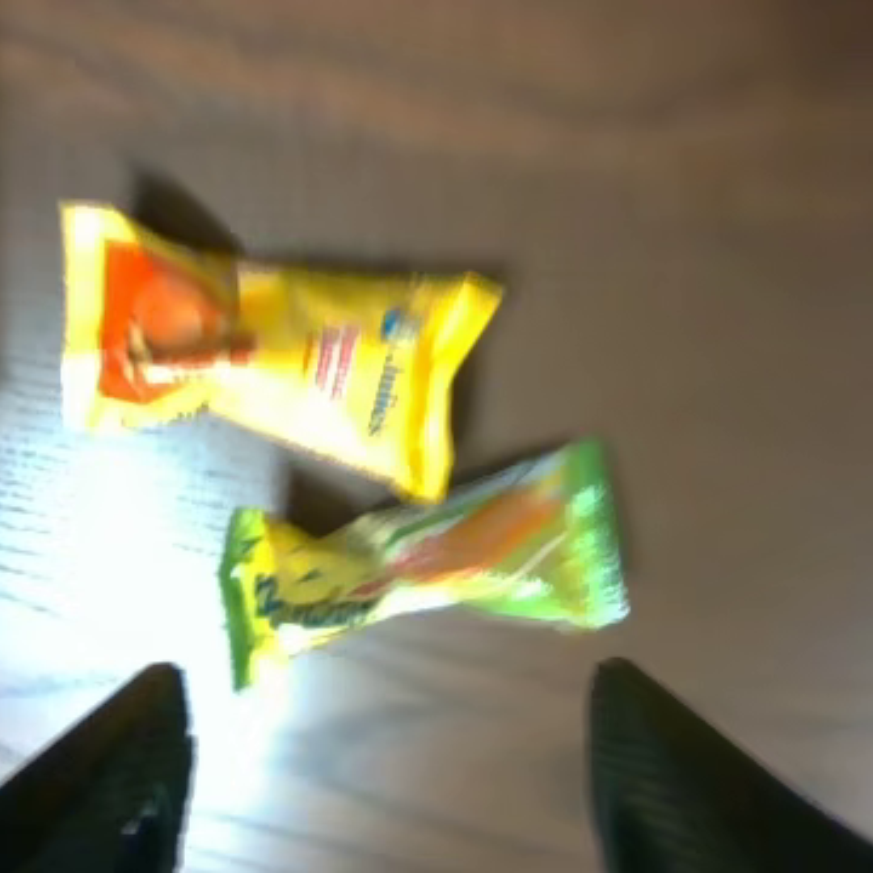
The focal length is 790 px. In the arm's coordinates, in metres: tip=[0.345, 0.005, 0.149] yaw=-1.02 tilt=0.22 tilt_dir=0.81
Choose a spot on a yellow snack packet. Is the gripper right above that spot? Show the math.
Yellow snack packet: pixel (318, 355)
Where the gripper would land: (408, 451)
Offset right in the image ≈ -0.026 m
Offset up in the image ≈ 0.029 m
Image right, in the arm's axes = (cos(yaw), sin(yaw)) = (cos(-1.02), sin(-1.02)) = (0.523, -0.852)
Image up, in the arm's axes = (-sin(yaw), cos(yaw)) = (0.852, 0.523)
Move = offset right × image right + offset up × image up = -0.026 × (0.523, -0.852) + 0.029 × (0.852, 0.523) = (0.011, 0.037) m
Target = tip + move = (0.345, 0.005) + (0.011, 0.037) = (0.356, 0.042) m
Length of the move = √(0.011² + 0.037²) = 0.039 m
Lined up (within 0.02 m)? 0.039 ≥ 0.02, so no
